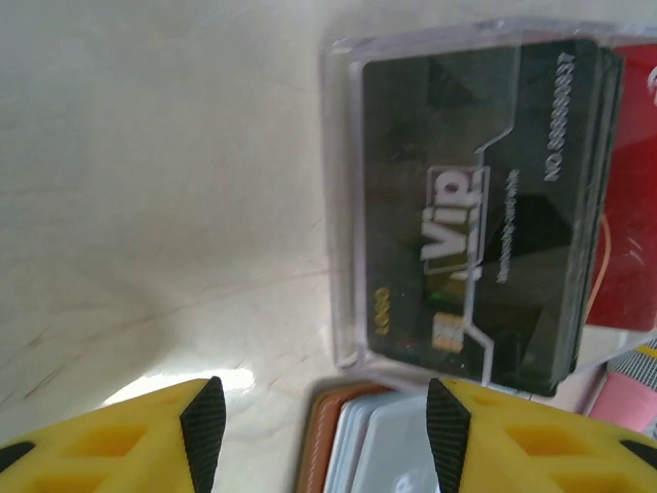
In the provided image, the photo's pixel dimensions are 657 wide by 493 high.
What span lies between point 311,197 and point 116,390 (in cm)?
7.2

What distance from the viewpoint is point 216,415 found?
8.8 cm

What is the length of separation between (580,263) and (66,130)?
0.412ft

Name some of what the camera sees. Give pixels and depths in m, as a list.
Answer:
- black VIP card (472,204): 0.109 m

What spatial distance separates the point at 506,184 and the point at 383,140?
0.119 feet

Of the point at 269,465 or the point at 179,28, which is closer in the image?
the point at 179,28

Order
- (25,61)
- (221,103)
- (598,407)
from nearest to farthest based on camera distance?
1. (25,61)
2. (221,103)
3. (598,407)

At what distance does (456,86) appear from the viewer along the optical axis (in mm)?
103

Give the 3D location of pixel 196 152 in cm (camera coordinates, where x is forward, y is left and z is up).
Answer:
(9.8, 3.1, 2.3)

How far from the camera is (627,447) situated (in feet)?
0.20

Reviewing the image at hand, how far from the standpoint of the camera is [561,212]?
10.0 centimetres

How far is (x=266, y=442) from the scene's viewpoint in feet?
0.43

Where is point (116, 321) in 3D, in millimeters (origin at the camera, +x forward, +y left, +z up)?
(95, 49, -18)

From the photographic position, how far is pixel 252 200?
109 millimetres

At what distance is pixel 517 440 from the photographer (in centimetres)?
6.8

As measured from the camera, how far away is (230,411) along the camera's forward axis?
0.12 m

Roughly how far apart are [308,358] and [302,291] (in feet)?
0.08

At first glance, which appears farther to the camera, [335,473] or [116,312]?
[335,473]
